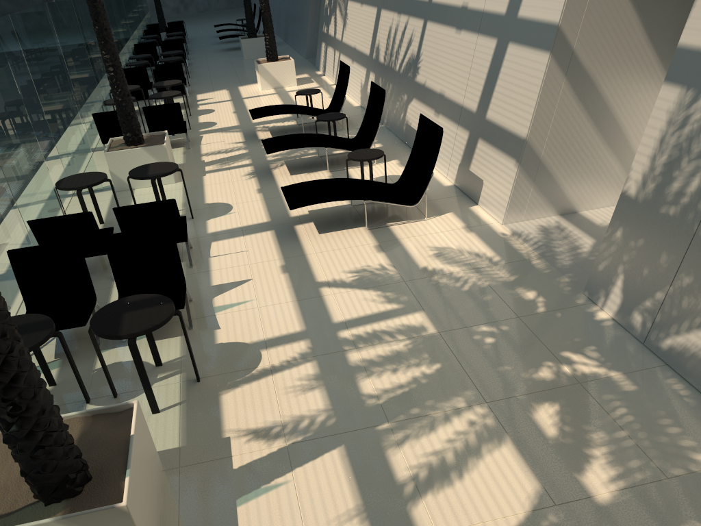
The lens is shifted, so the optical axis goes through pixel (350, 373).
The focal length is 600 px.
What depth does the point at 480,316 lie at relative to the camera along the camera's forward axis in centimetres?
593

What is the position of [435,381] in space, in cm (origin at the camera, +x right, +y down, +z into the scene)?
(72, 7, 512)

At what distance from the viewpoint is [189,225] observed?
8.56 metres

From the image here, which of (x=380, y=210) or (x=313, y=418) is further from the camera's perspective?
(x=380, y=210)

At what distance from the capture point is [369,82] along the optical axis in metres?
13.2

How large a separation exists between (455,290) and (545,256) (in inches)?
51.6

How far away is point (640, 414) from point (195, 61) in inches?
879

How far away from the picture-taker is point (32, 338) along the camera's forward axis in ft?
15.5

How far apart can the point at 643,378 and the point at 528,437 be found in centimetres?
126

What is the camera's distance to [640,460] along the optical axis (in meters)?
4.19

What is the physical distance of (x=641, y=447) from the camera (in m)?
4.30

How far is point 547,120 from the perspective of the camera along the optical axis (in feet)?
23.1

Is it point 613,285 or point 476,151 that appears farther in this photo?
point 476,151

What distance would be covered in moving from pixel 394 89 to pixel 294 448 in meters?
9.41

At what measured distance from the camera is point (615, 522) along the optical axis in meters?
3.78

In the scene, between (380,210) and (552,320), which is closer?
(552,320)

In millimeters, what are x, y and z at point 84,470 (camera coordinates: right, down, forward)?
(-1584, 576, 3555)

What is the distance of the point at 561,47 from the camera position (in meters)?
6.62

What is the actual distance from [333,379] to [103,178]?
16.7 ft

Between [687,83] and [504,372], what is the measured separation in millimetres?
2730

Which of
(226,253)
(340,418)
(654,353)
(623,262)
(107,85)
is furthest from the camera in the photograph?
(107,85)

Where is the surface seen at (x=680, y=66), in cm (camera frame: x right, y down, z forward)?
(270, -251, 488)

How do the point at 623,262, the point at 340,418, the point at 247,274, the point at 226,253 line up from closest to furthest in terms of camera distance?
the point at 340,418, the point at 623,262, the point at 247,274, the point at 226,253
